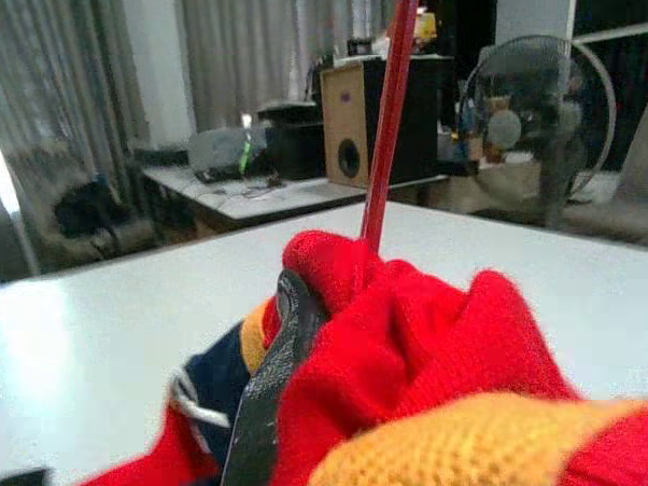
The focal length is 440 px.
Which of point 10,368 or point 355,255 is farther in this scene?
point 10,368

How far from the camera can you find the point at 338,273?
85mm

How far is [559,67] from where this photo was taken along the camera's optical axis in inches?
42.12

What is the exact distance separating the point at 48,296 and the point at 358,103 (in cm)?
89.4

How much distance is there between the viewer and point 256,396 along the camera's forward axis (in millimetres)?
74

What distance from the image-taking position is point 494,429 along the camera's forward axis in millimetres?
46

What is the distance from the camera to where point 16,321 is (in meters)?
0.59

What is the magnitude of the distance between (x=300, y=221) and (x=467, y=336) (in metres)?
0.83

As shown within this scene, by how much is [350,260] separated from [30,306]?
70.0cm

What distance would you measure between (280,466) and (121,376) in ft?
1.47

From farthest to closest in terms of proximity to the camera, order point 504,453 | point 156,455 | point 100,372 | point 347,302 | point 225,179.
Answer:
point 225,179
point 100,372
point 156,455
point 347,302
point 504,453

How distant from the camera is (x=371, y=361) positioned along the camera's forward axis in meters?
0.06

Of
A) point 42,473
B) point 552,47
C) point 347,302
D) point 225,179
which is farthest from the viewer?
point 225,179

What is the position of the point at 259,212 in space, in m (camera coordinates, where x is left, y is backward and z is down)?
(0.157, -1.079, -0.074)

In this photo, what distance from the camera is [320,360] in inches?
2.45

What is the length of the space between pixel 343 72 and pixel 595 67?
0.62 m

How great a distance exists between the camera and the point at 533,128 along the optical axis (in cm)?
114.7

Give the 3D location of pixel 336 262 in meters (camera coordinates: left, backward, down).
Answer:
(-0.003, -0.088, 0.004)

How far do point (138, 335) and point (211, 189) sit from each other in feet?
3.11

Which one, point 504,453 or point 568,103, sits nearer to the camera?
point 504,453

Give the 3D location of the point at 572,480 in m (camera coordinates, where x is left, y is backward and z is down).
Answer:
(-0.024, -0.043, 0.023)

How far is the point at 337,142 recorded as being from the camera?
4.453ft

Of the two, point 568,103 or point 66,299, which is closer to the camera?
point 66,299
